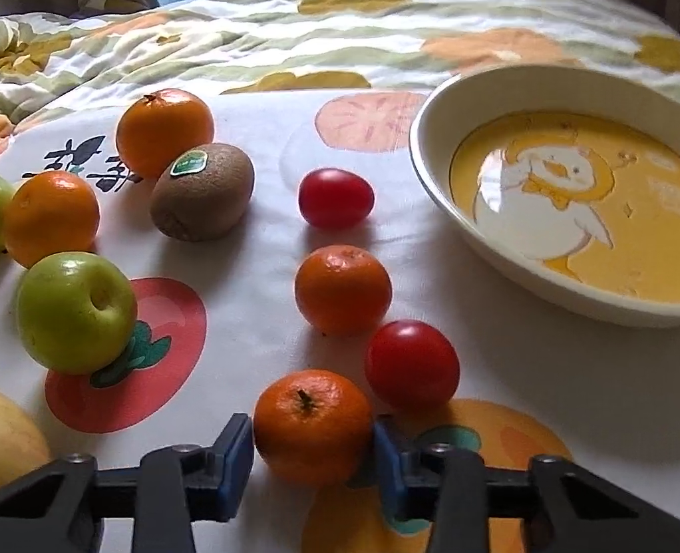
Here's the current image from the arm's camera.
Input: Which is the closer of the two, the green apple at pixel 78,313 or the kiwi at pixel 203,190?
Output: the green apple
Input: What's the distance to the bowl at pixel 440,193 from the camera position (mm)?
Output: 195 millimeters
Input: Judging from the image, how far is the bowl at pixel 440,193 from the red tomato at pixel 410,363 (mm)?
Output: 74 millimeters
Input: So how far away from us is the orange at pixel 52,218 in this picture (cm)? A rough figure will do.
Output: 22 centimeters
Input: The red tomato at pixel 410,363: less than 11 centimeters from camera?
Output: no
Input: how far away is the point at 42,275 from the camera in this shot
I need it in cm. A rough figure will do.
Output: 17 centimeters
